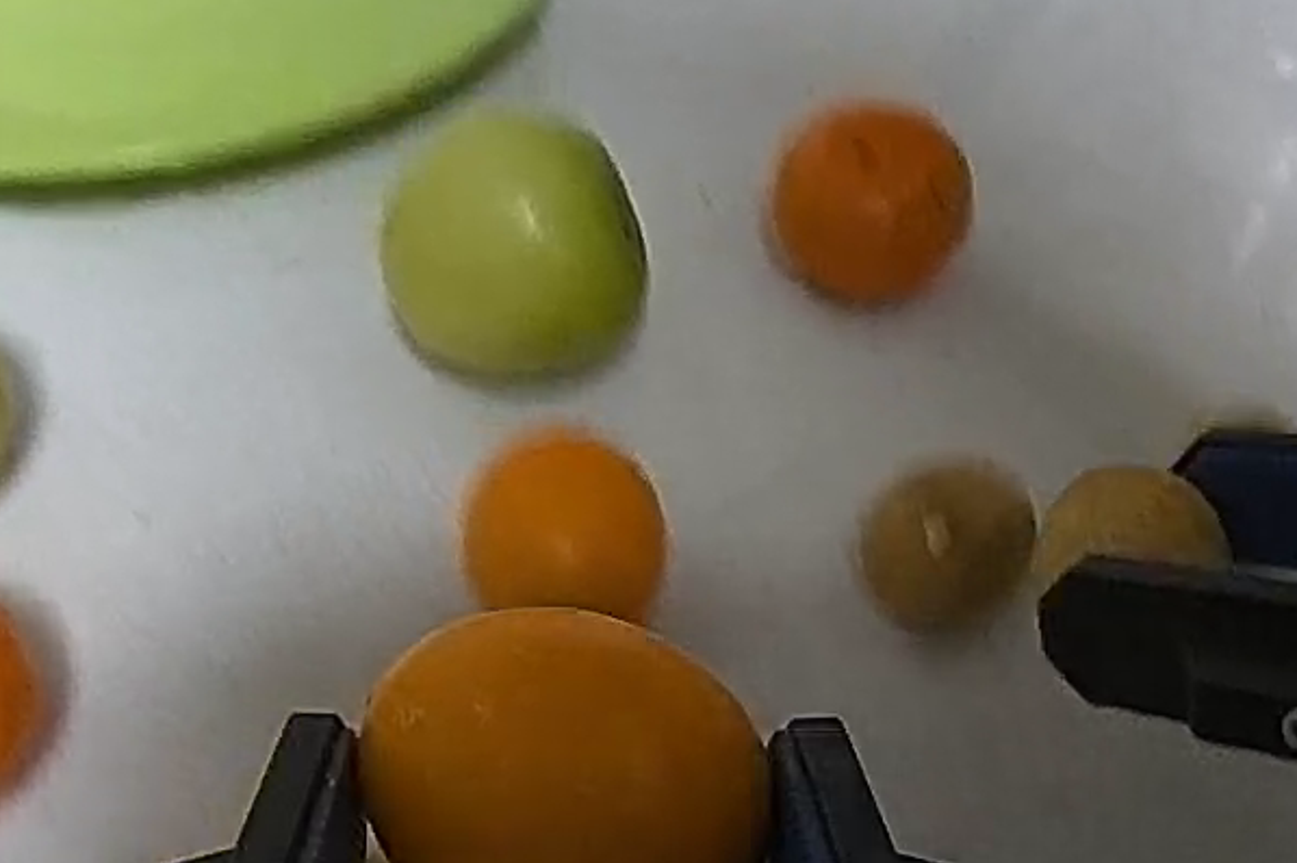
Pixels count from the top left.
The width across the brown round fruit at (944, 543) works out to 3 cm.
